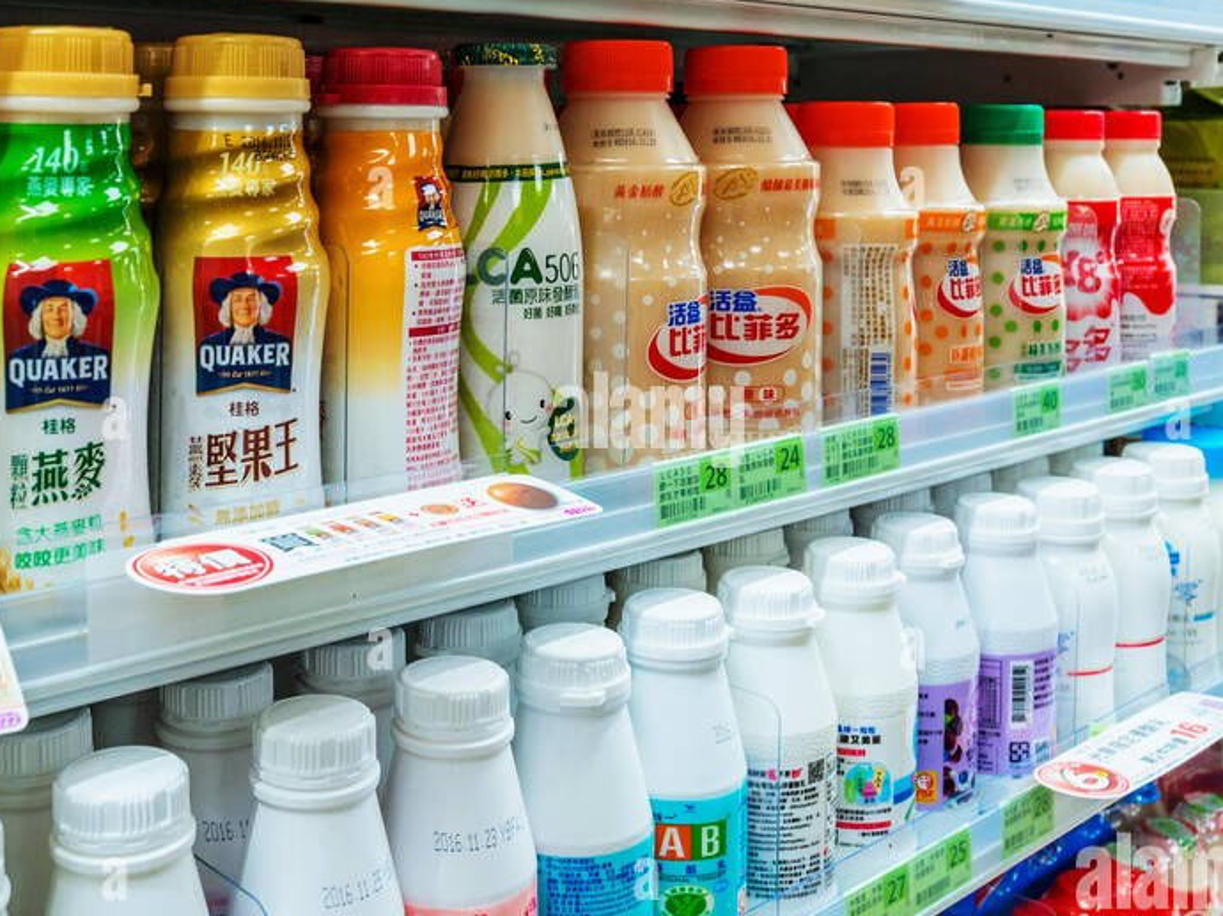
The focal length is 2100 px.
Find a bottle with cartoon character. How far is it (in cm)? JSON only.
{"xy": [55, 312], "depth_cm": 61.9}
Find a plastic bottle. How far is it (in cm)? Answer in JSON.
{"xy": [240, 286], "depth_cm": 66.3}
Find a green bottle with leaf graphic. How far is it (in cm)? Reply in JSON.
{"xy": [516, 266], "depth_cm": 77.2}
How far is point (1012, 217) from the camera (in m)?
1.024
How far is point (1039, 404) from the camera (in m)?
1.026
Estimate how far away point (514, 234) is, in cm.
77.2
